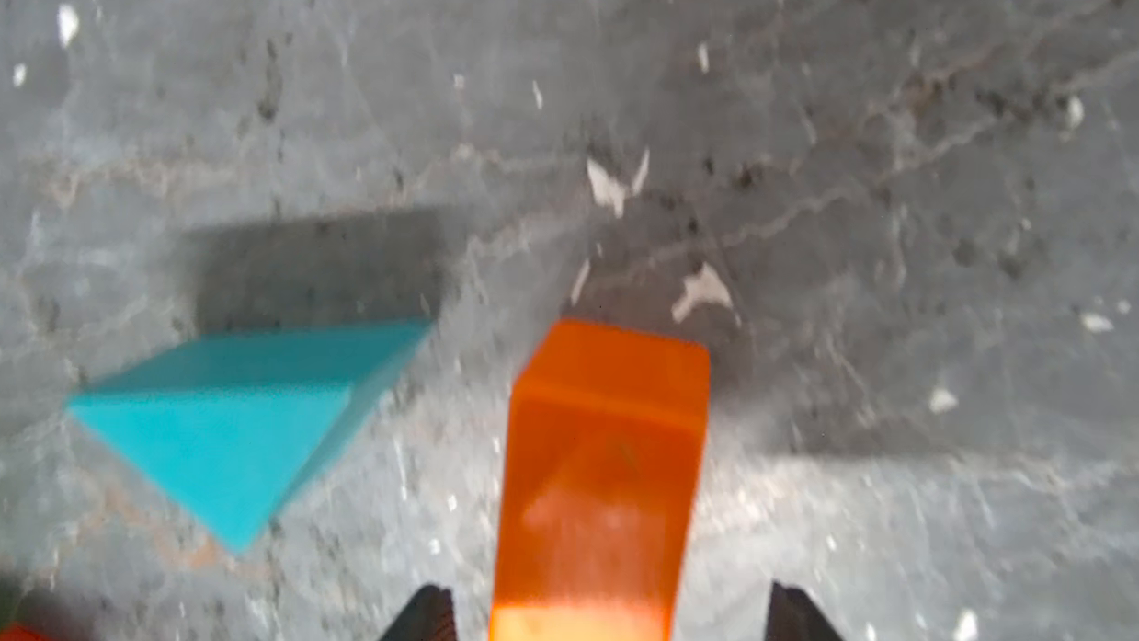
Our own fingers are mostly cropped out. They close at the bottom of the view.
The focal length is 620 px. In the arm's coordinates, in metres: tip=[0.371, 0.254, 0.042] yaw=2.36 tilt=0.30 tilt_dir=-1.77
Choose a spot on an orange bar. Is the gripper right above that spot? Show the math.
Orange bar: at (599, 471)
Where the gripper would land: (628, 615)
Error right in the image: about -0.003 m
Error up in the image: about 0.023 m
Image right, in the arm's axes = (cos(yaw), sin(yaw)) = (cos(2.36), sin(2.36)) = (-0.710, 0.704)
Image up, in the arm's axes = (-sin(yaw), cos(yaw)) = (-0.704, -0.710)
Move = error right * image right + error up * image up = -0.003 * (-0.710, 0.704) + 0.023 * (-0.704, -0.710) = (-0.014, -0.018) m
New position = tip + move = (0.371, 0.254) + (-0.014, -0.018) = (0.357, 0.236) m
Length of the move = sqrt((-0.014)^2 + (-0.018)^2) = 0.023 m
Lined up (within 0.02 m)? 0.023 >= 0.02, so no
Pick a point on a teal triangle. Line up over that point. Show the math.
Teal triangle: at (244, 415)
Where the gripper would land: (628, 615)
Error right in the image: about -0.061 m
Error up in the image: about 0.026 m
Image right, in the arm's axes = (cos(yaw), sin(yaw)) = (cos(2.36), sin(2.36)) = (-0.710, 0.704)
Image up, in the arm's axes = (-sin(yaw), cos(yaw)) = (-0.704, -0.710)
Move = error right * image right + error up * image up = -0.061 * (-0.710, 0.704) + 0.026 * (-0.704, -0.710) = (0.025, -0.061) m
New position = tip + move = (0.371, 0.254) + (0.025, -0.061) = (0.396, 0.193) m
Length of the move = sqrt(0.025^2 + (-0.061)^2) = 0.066 m
Lined up to begin with (within 0.02 m)? 0.066 >= 0.02, so no
